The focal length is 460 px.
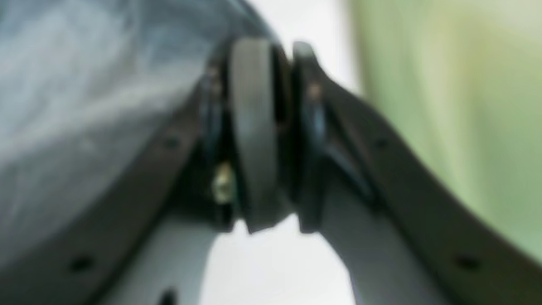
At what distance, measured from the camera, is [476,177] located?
224mm

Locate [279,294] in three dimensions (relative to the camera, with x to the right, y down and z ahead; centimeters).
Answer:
(0.4, 6.7, 22.5)

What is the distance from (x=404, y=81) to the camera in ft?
0.781

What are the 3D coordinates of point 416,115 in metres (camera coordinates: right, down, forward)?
(0.075, -0.019, 0.233)

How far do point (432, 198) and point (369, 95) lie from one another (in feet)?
0.582

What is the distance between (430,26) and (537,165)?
0.294ft

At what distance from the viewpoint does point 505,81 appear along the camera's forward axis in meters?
0.233

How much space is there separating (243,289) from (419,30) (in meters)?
0.164

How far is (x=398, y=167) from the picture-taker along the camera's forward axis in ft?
0.250

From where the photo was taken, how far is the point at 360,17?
251 millimetres

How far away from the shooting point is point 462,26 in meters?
0.242

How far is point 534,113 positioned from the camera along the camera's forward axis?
229mm

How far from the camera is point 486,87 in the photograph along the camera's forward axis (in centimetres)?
23.3

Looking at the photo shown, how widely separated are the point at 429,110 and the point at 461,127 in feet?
0.057

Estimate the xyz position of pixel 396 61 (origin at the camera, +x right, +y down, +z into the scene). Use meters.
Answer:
(0.068, -0.049, 0.241)

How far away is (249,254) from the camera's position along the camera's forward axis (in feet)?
0.753

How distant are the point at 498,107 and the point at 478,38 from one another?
0.040m
